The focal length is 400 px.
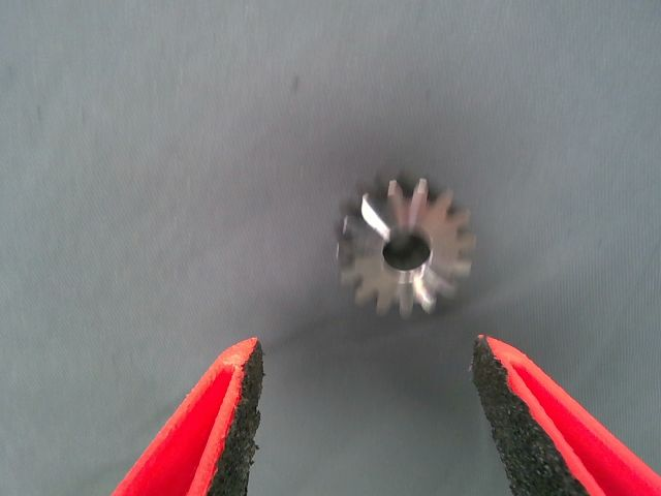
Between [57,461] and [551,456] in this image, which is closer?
[551,456]

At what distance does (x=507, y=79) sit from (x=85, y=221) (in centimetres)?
14.8

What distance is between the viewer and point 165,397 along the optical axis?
160mm

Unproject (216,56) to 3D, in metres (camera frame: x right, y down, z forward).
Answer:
(-0.035, -0.061, 0.120)

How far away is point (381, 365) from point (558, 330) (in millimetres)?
71

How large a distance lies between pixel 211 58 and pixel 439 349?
0.131 meters

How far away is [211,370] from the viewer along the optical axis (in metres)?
0.077

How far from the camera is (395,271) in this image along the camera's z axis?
0.399 feet

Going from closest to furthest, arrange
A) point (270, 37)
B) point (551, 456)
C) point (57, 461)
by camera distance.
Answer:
1. point (551, 456)
2. point (270, 37)
3. point (57, 461)

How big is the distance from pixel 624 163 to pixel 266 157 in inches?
4.83

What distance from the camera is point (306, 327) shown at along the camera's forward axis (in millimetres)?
152

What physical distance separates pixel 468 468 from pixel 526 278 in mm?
94

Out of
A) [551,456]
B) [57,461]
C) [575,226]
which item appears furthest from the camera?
[57,461]

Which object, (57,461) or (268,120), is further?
(57,461)

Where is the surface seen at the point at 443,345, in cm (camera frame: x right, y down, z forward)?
(4.4, 3.5, 15.7)

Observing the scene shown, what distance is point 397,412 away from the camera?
16.7cm

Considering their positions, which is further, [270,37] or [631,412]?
[631,412]

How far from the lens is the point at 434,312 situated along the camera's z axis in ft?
0.499

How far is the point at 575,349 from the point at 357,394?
90 mm

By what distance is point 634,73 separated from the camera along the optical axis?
127 millimetres

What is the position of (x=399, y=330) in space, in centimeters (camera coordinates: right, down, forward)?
(2.6, 2.9, 15.4)

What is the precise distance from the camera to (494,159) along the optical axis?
0.134m

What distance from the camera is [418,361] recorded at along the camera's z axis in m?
0.159
